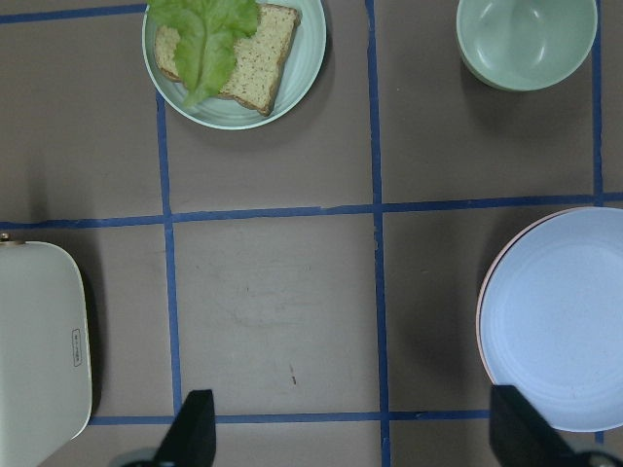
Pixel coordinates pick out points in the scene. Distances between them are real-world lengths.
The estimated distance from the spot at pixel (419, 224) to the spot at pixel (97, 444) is 45.9 cm.
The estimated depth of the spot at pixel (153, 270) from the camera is 52.3 cm.
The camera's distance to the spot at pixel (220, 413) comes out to 52.7 cm.
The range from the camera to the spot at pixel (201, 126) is 51.3 cm.
